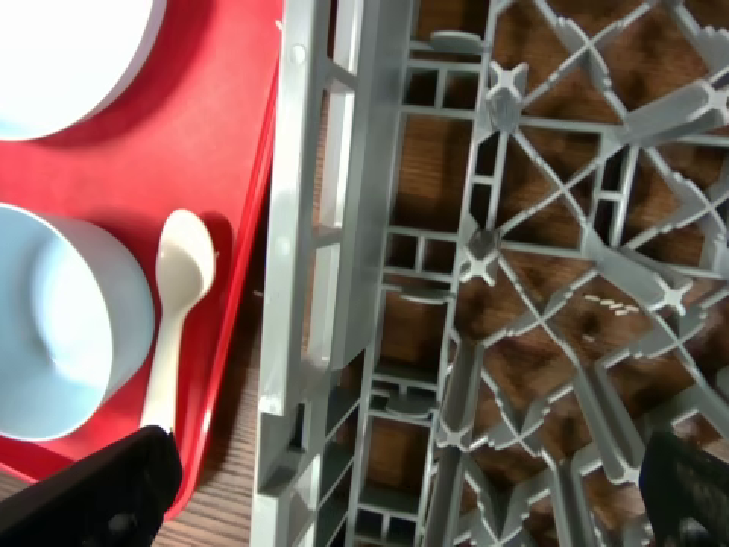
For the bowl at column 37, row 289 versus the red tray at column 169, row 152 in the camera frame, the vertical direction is down.
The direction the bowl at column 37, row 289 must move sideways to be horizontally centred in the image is right.
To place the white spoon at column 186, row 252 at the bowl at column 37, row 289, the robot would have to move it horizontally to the left in the image.
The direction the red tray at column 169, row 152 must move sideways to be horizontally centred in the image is right.
